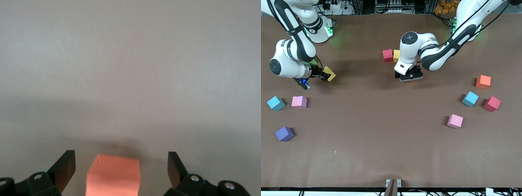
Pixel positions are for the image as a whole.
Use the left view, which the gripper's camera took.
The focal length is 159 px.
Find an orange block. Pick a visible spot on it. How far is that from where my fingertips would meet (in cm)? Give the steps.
Where the fingertips would meet: pixel (121, 159), depth ≈ 16.4 cm
Orange block: pixel (114, 175), depth ≈ 17.0 cm
Forward = object depth - fingertip depth = 17.0 - 16.4 = 0.6 cm
Right of the fingertips ≈ -0.8 cm
Down from the fingertips ≈ 1.9 cm
Distance = √(forward² + right² + down²) = √(0.6² + (-0.8)² + 1.9²) = 2.1 cm
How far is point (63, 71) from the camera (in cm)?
22.1
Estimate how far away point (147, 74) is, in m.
0.219
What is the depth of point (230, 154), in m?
0.223
